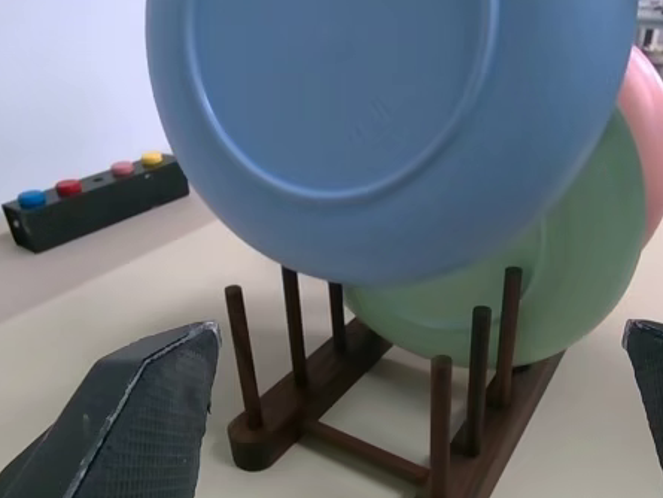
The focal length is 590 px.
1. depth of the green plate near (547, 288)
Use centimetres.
27.9 cm
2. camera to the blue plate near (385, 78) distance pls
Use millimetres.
197 mm
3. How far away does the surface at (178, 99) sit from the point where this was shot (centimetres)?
24.6 cm
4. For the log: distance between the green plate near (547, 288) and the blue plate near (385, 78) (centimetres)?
14.0 cm
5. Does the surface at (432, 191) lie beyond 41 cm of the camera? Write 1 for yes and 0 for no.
0
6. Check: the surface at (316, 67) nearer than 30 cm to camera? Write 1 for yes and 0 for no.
1
